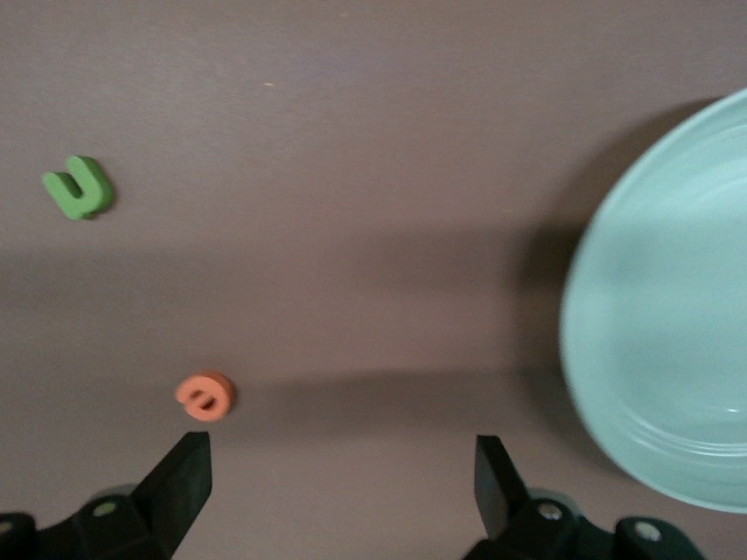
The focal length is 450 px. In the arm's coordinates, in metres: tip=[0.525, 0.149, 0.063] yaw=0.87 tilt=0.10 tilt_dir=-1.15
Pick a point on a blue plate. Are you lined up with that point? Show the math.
Blue plate: at (655, 321)
Going straight down, the gripper lands at: (360, 370)
Gap right in the image ~ 0.140 m
Gap up in the image ~ 0.029 m
Image right, in the arm's axes = (cos(yaw), sin(yaw)) = (cos(0.87), sin(0.87)) = (0.645, 0.764)
Image up, in the arm's axes = (-sin(yaw), cos(yaw)) = (-0.764, 0.645)
Move = gap right * image right + gap up * image up = 0.140 * (0.645, 0.764) + 0.029 * (-0.764, 0.645) = (0.068, 0.126) m
New position = tip + move = (0.525, 0.149) + (0.068, 0.126) = (0.593, 0.275) m
Length of the move = sqrt(0.068**2 + 0.126**2) = 0.143 m
Lined up (within 0.02 m)? 0.143 >= 0.02, so no
